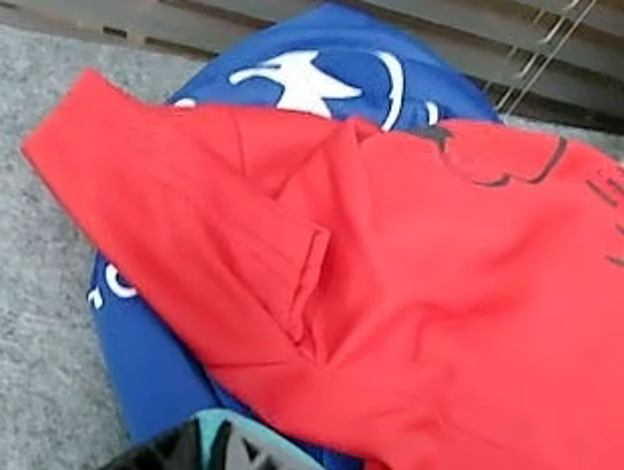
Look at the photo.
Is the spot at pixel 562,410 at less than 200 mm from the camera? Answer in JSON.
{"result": false}
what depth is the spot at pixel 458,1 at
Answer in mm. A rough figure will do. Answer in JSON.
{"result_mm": 468}
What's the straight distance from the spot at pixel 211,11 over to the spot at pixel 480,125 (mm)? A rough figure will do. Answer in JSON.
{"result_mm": 148}
